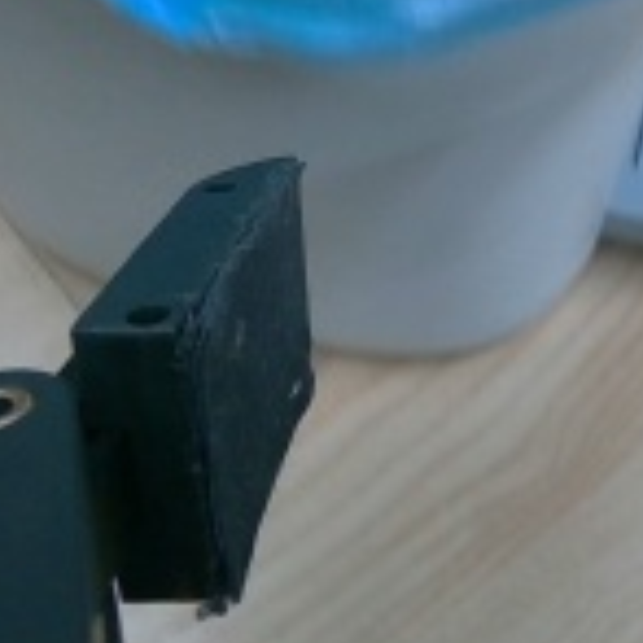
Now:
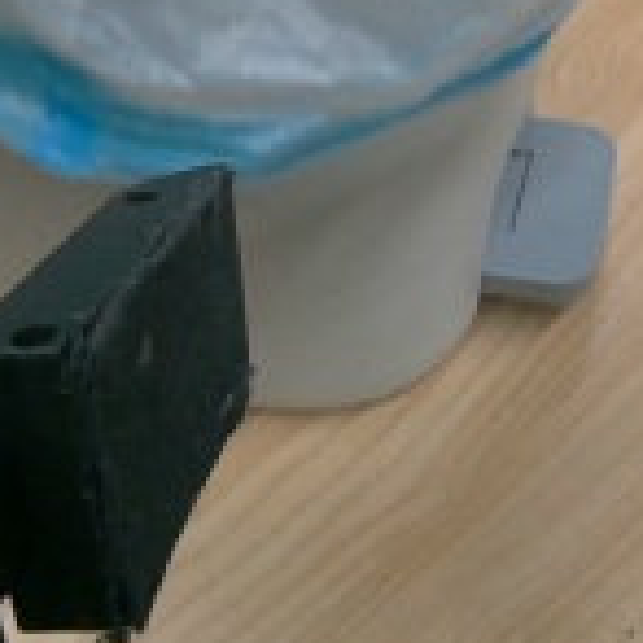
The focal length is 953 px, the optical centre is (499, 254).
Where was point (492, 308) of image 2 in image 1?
[604, 251]
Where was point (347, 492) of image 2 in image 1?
[438, 451]
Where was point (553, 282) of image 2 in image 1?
out of view
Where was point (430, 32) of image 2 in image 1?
out of view
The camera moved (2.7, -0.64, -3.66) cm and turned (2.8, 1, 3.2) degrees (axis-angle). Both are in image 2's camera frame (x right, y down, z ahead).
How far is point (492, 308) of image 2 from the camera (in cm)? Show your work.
Same point in image 1: (604, 251)
Lens distortion: small
Without the rotation = (604, 251) rotated by (-2.8, -1, -3.2) degrees = (588, 292)
Parallax in x = 588 - 492 = 96 px
Pixels from centre = 588 - 499 = 89 px
Depth = (focal length × move right - pixels from centre × move ahead) / parallax = (953 × 2.7 - 89 × (-3.66)) / 96 = (2573.1 - (-325.74)) / 96 = 2898.84 / 96 = 30.2 cm
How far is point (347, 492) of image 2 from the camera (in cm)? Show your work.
Same point in image 1: (438, 451)
Lens distortion: small
Without the rotation = (438, 451) rotated by (-2.8, -1, -3.2) degrees = (433, 504)
Parallax in x = 433 - 347 = 86 px
Pixels from centre = 433 - 499 = -66 px
Depth = (focal length × move right - pixels from centre × move ahead) / parallax = (953 × 2.7 - (-66) × (-3.66)) / 86 = (2573.1 - 241.56) / 86 = 2331.54 / 86 = 27.1 cm
